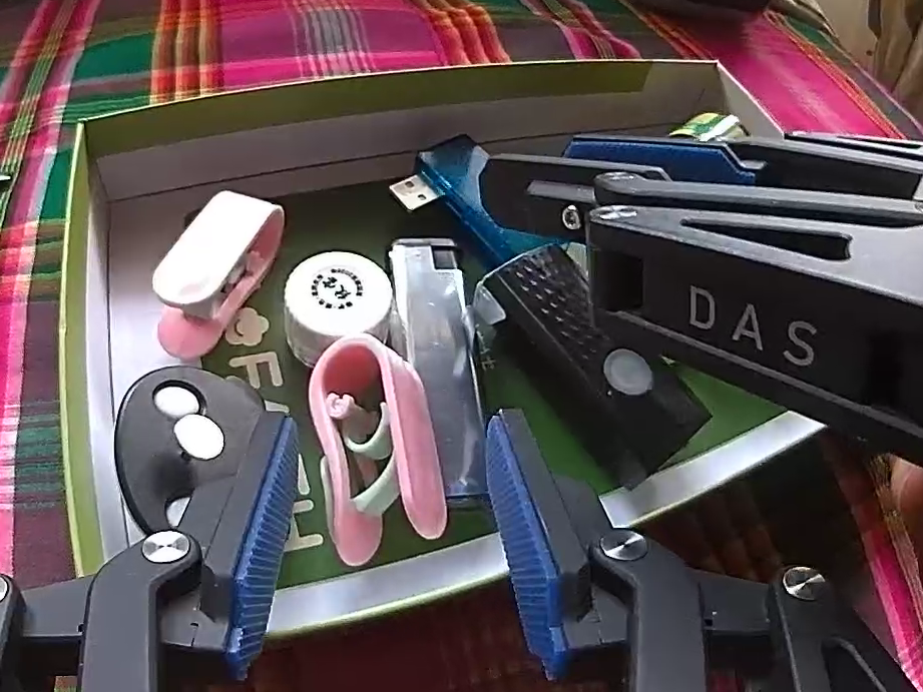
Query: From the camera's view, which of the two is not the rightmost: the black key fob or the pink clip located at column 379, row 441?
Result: the black key fob
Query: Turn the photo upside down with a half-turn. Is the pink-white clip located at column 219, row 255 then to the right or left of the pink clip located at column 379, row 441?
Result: right
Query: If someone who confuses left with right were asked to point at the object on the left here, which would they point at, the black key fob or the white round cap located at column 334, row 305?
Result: the white round cap
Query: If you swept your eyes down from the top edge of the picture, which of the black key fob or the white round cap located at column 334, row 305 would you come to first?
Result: the white round cap
